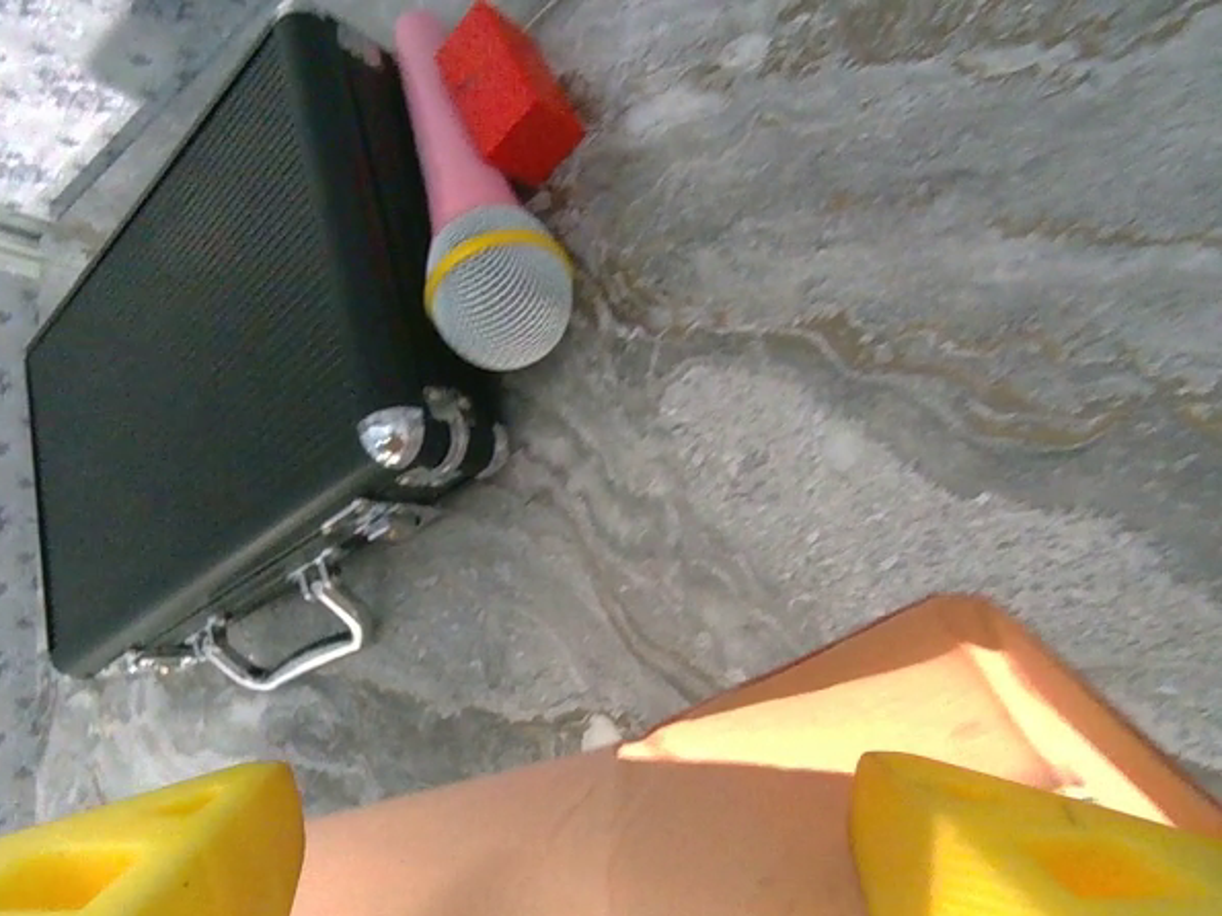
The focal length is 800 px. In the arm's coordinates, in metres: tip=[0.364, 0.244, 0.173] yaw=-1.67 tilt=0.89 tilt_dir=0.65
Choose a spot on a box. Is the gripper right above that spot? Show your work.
Box: pixel (812, 709)
Going straight down, the gripper lands at: (645, 778)
Offset right in the image ≈ 0.018 m
Offset up in the image ≈ 0.008 m
Image right, in the arm's axes = (cos(yaw), sin(yaw)) = (cos(-1.67), sin(-1.67)) = (-0.099, -0.995)
Image up, in the arm's axes = (-sin(yaw), cos(yaw)) = (0.995, -0.099)
Move = offset right × image right + offset up × image up = 0.018 × (-0.099, -0.995) + 0.008 × (0.995, -0.099) = (0.006, -0.019) m
New position = tip + move = (0.364, 0.244) + (0.006, -0.019) = (0.370, 0.225) m
Length of the move = √(0.006² + (-0.019)²) = 0.01992 m
Lined up (within 0.02 m)? 0.01992 < 0.02, so yes
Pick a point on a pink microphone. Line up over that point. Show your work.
Pink microphone: pixel (483, 268)
Going straight down, the gripper lands at: (645, 778)
Offset right in the image ≈ -0.115 m
Offset up in the image ≈ 0.134 m
Image right, in the arm's axes = (cos(yaw), sin(yaw)) = (cos(-1.67), sin(-1.67)) = (-0.099, -0.995)
Image up, in the arm's axes = (-sin(yaw), cos(yaw)) = (0.995, -0.099)
Move = offset right × image right + offset up × image up = -0.115 × (-0.099, -0.995) + 0.134 × (0.995, -0.099) = (0.145, 0.101) m
New position = tip + move = (0.364, 0.244) + (0.145, 0.101) = (0.509, 0.345) m
Length of the move = √(0.145² + 0.101²) = 0.177 m
Lined up before the move (within 0.02 m)? 0.177 ≥ 0.02, so no
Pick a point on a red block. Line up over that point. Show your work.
Red block: pixel (508, 85)
Going straight down, the gripper lands at: (645, 778)
Offset right in the image ≈ -0.117 m
Offset up in the image ≈ 0.210 m
Image right, in the arm's axes = (cos(yaw), sin(yaw)) = (cos(-1.67), sin(-1.67)) = (-0.099, -0.995)
Image up, in the arm's axes = (-sin(yaw), cos(yaw)) = (0.995, -0.099)
Move = offset right × image right + offset up × image up = -0.117 × (-0.099, -0.995) + 0.210 × (0.995, -0.099) = (0.221, 0.096) m
New position = tip + move = (0.364, 0.244) + (0.221, 0.096) = (0.585, 0.340) m
Length of the move = √(0.221² + 0.096²) = 0.241 m
Lined up before the move (within 0.02 m)? 0.241 ≥ 0.02, so no
